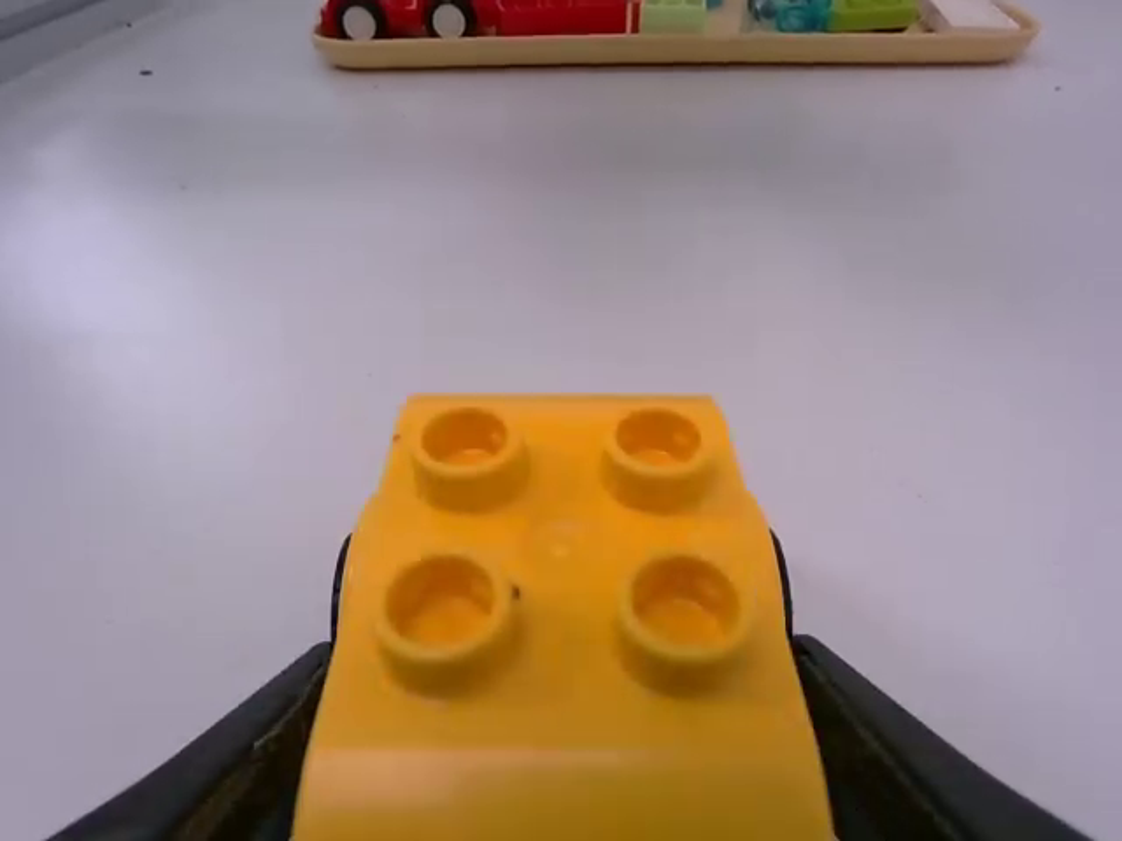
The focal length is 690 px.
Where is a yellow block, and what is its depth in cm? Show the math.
Location: (563, 666)
Edges: (340, 618), (782, 618)
Span in the image = 782 - 340 = 442 px
Physical span ~ 5.0 cm
Depth = focal length * physical span / span in the image = 690 * 5.0 / 442 = 7.8 cm
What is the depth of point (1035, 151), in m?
0.257
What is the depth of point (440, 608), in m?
0.076
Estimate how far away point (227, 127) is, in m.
0.301
